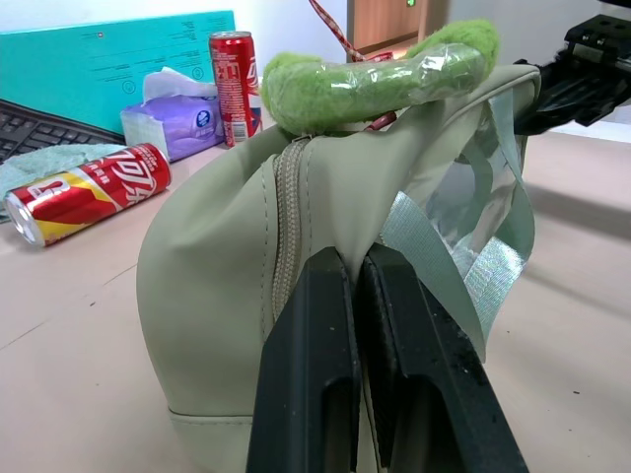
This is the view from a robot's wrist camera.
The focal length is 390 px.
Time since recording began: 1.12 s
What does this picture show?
A black gripper holds a pale green bag on a table, with red drink cans, a purple tissue pack and part of a keyboard behind it.
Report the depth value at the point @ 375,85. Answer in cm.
11.1
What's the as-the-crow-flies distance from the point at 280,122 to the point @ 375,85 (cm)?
3.2
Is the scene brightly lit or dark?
The scene is brightly lit.
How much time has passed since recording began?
1.12 s
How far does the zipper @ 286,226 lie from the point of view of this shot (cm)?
11.2
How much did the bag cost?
Can't tell from the photo
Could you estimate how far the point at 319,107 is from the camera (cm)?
11.4
